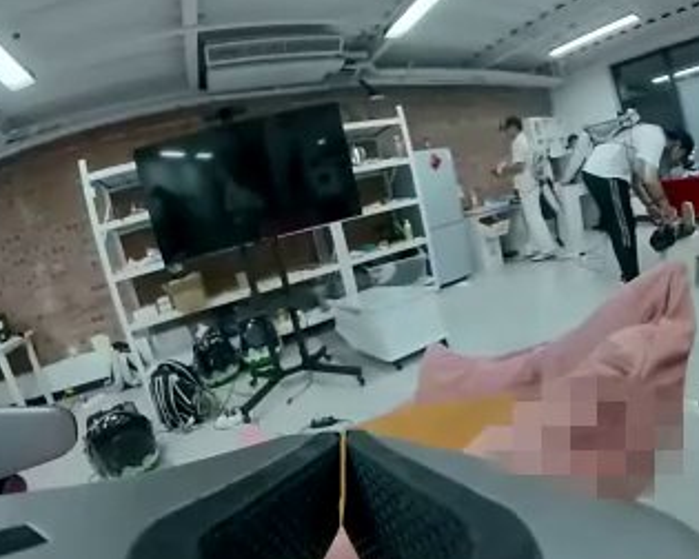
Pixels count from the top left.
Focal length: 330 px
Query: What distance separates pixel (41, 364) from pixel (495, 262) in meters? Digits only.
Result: 5.0
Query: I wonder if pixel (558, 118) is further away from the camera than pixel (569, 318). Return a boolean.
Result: True
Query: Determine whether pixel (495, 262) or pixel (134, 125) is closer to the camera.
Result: pixel (134, 125)
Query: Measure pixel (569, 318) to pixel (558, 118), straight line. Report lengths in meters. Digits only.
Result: 4.3
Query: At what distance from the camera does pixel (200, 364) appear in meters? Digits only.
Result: 2.3
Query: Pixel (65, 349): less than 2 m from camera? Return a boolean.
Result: False
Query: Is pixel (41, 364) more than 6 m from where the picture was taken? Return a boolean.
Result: False
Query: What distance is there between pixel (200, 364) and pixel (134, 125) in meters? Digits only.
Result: 2.4
